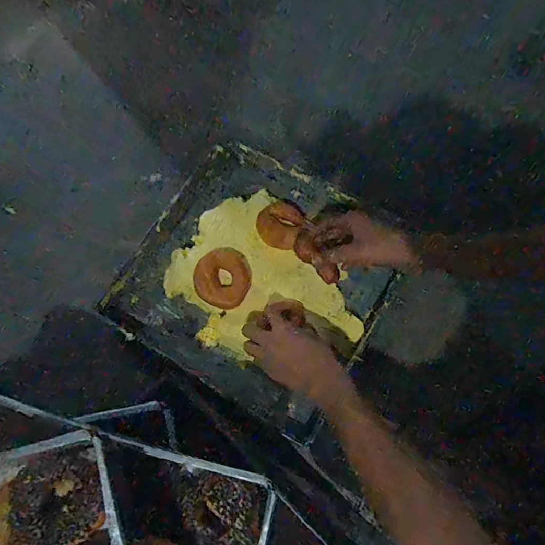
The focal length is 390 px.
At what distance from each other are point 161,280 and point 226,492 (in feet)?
1.236

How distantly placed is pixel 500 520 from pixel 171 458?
0.338m

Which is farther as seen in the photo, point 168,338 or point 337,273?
point 168,338

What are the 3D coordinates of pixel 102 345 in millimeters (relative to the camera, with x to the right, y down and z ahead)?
(-250, 108, 550)

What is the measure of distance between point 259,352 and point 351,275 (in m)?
0.163

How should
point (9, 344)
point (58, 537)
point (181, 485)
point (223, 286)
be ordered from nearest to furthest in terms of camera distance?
point (58, 537)
point (181, 485)
point (9, 344)
point (223, 286)

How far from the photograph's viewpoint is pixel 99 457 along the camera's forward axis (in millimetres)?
312

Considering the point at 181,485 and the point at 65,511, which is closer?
the point at 65,511

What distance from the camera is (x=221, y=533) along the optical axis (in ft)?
1.224

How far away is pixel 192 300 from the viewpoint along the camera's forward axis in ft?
2.143

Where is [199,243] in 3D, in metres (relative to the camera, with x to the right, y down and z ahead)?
(-0.124, -0.047, 0.655)

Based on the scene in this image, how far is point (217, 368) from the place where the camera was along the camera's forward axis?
2.054 ft

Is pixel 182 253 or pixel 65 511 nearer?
pixel 65 511

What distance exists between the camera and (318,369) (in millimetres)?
513

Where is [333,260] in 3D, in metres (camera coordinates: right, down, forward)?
(0.079, -0.014, 0.519)

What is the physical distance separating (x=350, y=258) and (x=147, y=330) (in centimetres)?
34.6

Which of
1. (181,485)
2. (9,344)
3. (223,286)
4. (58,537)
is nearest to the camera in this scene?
(58,537)

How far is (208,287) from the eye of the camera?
0.601 meters

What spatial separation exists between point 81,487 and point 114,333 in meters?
0.264

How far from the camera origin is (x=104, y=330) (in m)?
0.569

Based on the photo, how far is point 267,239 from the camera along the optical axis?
65.0 centimetres

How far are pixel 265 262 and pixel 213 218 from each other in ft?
0.384

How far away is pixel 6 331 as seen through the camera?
0.497 m
